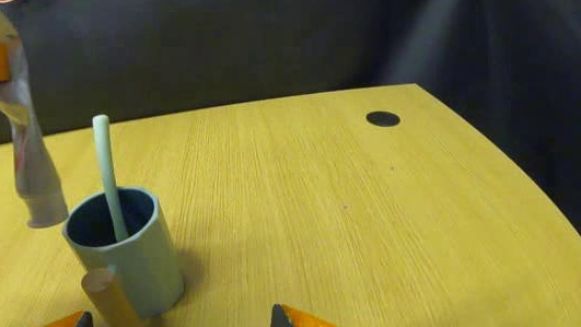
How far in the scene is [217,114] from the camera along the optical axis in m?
0.621

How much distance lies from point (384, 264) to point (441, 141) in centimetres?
27.5

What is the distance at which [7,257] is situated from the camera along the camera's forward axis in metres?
0.290

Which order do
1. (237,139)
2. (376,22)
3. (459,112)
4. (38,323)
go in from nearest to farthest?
(38,323), (237,139), (376,22), (459,112)

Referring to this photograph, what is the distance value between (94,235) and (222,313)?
4.99 inches

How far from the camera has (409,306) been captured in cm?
25.3

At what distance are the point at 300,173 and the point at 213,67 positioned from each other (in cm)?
31.3

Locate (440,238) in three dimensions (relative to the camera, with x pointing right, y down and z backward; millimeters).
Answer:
(154, 80, -318)

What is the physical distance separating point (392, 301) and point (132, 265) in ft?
0.674

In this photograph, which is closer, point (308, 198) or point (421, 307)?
point (421, 307)

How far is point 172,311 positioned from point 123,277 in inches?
2.62

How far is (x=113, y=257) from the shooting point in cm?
19.9

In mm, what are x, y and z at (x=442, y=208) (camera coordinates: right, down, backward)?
(172, 53, -358)

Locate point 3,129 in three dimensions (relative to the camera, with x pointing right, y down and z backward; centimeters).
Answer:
(-60.2, -9.0, -55.9)

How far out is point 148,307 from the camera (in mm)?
236

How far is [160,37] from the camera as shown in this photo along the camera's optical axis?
0.550 metres

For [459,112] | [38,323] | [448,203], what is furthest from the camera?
[459,112]

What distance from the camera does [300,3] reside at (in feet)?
1.878

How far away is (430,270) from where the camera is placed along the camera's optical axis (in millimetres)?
285

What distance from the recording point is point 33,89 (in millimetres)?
530

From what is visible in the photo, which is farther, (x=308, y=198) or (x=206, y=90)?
(x=206, y=90)

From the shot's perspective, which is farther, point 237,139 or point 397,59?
point 397,59

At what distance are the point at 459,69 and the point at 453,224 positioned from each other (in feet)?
1.721
